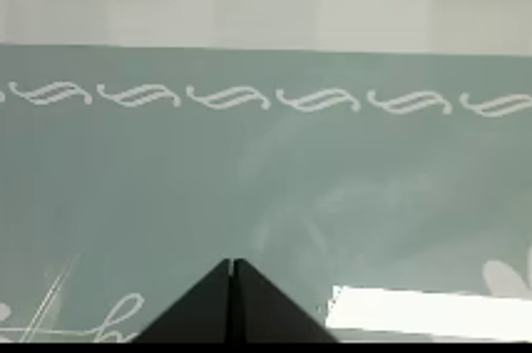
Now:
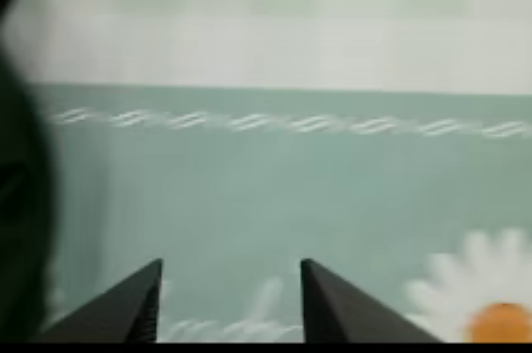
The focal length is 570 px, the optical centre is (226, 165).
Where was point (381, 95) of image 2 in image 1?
[441, 67]
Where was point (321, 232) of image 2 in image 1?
[344, 239]
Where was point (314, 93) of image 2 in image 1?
[345, 62]
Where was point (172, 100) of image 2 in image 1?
[140, 71]
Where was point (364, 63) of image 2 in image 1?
[422, 19]
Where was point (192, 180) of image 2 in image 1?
[174, 178]
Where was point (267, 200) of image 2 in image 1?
[274, 202]
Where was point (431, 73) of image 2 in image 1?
[518, 35]
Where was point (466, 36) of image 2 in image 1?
out of view
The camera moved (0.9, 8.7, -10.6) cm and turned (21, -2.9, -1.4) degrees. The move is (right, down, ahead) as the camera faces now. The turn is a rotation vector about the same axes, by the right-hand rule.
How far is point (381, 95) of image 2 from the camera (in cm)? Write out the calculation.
Match in image 1: (441, 67)
Lens distortion: small
Without the rotation = (441, 67) rotated by (-21, 2.9, 1.4) degrees = (476, 284)
Parallax in y = 284 - 95 = 189 px
Pixels from centre = 284 - 165 = 119 px
Depth = (focal length * move down - pixels from centre * move ahead) / parallax = (570 * 8.7 - 119 * (-10.6)) / 189 = (4959 - (-1261.4)) / 189 = 6220.4 / 189 = 32.9 cm
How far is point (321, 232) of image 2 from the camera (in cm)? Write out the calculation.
Match in image 1: (344, 239)
Lens distortion: small
Without the rotation = (344, 239) rotated by (-21, 2.9, 1.4) degrees = (387, 480)
Parallax in y = 480 - 232 = 248 px
Pixels from centre = 480 - 165 = 315 px
Depth = (focal length * move down - pixels from centre * move ahead) / parallax = (570 * 8.7 - 315 * (-10.6)) / 248 = (4959 - (-3339)) / 248 = 8298 / 248 = 33.5 cm
